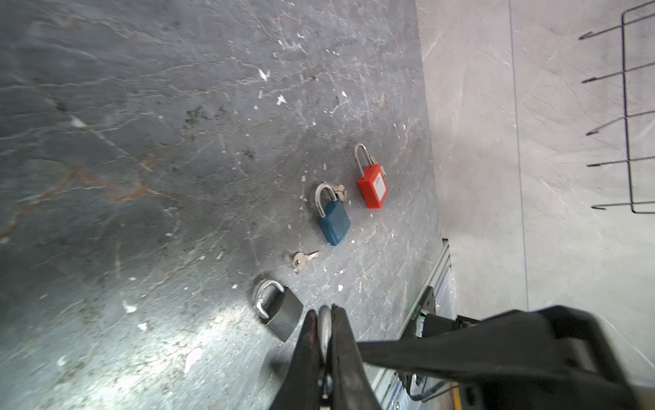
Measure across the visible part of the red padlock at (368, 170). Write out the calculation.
Real size ≈ 8.4 cm
Edges: (363, 145), (377, 208)
Apparent size = √((377 − 363)² + (208 − 145)²) = 65 px
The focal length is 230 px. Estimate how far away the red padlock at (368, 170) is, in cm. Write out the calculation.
Depth = focal length × real size / apparent size = 230 × 8.4 / 65 = 29.7 cm
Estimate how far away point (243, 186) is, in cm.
18.1
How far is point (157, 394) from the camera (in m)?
0.133
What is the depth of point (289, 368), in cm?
6.9
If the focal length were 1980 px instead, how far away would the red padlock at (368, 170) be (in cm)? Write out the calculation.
Depth = focal length × real size / apparent size = 1980 × 8.4 / 65 = 255.9 cm
